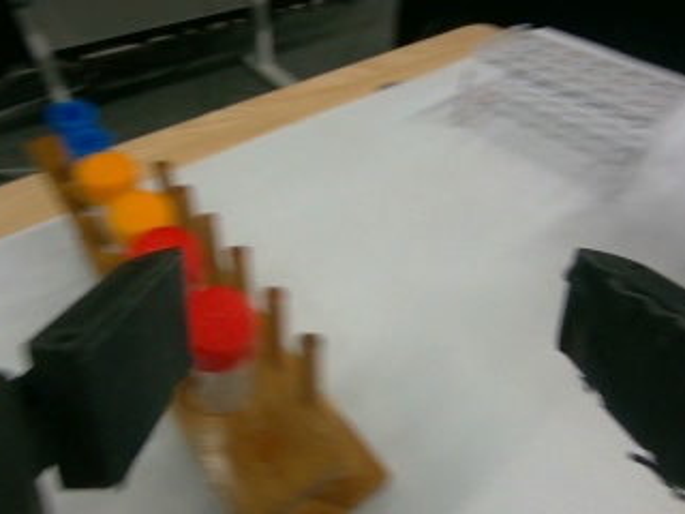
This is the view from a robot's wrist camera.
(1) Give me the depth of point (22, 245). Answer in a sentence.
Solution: I'd say 31.7 centimeters.
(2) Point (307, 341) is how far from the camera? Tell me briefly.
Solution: Estimated at 18.3 centimeters.
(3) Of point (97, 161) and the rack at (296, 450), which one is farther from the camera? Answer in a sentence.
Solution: That would be the rack at (296, 450).
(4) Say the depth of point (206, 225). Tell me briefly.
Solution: Maybe 23.4 centimeters.
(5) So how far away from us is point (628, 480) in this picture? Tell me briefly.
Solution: Around 22.3 centimeters.
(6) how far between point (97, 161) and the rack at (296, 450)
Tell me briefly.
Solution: Roughly 14.5 centimeters.
